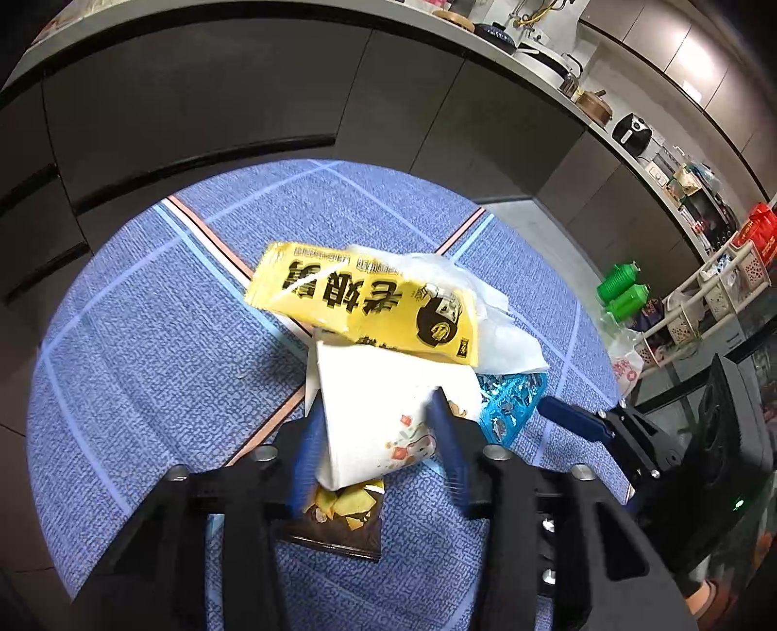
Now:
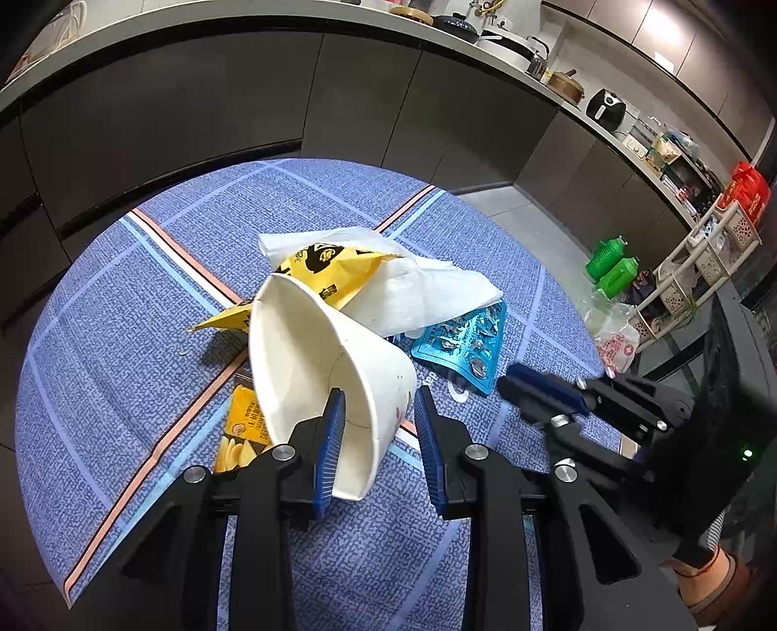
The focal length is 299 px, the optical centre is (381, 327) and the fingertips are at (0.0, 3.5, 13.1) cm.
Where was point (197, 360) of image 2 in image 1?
[257, 386]
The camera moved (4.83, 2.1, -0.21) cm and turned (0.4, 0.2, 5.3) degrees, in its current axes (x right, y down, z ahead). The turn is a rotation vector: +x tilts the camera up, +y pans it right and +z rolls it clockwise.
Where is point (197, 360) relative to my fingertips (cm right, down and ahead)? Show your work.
Match in image 1: (257, 386)
Lens distortion: too large to triangulate
Depth: about 16.5 cm
Right of the camera: about -11.8 cm
Down from the camera: about 2.2 cm
From the fingertips = (right, down, depth) - fingertips = (-11.8, 2.2, 16.5) - (0.0, 3.5, 13.1) = (-11.8, -1.3, 3.4) cm
Between the fingers? no
